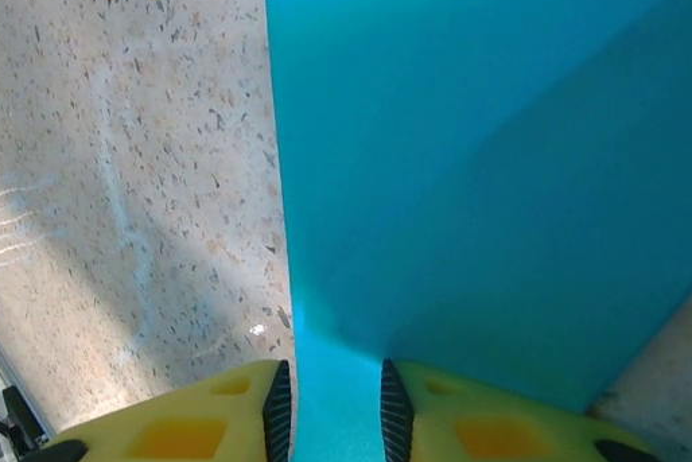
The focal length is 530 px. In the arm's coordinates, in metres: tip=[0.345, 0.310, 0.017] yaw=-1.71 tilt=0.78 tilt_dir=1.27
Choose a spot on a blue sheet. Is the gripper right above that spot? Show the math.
Blue sheet: at (517, 123)
Going straight down, the gripper lands at: (357, 371)
Offset right in the picture ≈ 0.026 m
Offset up in the picture ≈ 0.051 m
Picture right, in the arm's axes = (cos(yaw), sin(yaw)) = (cos(-1.71), sin(-1.71)) = (-0.139, -0.990)
Picture up, in the arm's axes = (-sin(yaw), cos(yaw)) = (0.990, -0.139)
Move = offset right * picture right + offset up * picture up = 0.026 * (-0.139, -0.990) + 0.051 * (0.990, -0.139) = (0.047, -0.033) m
New position = tip + move = (0.345, 0.310) + (0.047, -0.033) = (0.392, 0.277) m
Length of the move = sqrt(0.047^2 + (-0.033)^2) = 0.057 m
Lined up (within 0.02 m)? 0.057 >= 0.02, so no
